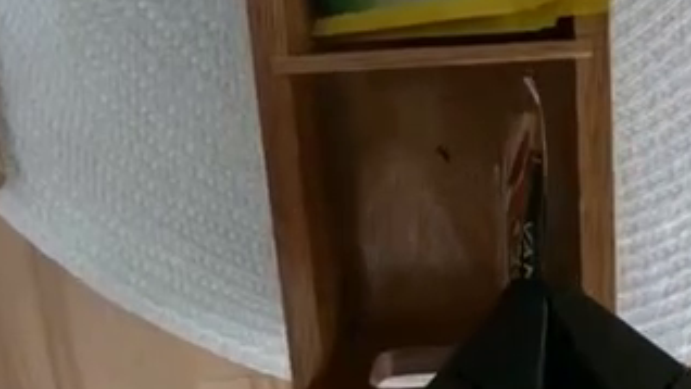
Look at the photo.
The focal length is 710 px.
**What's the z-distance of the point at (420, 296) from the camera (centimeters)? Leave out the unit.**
16.9

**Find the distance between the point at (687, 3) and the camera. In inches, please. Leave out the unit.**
7.2

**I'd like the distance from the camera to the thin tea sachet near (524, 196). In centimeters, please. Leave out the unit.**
15.0

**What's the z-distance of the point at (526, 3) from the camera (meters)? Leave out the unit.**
0.136

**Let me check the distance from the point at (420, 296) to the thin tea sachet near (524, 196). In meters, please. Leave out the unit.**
0.037

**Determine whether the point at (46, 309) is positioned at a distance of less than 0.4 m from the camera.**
Yes.

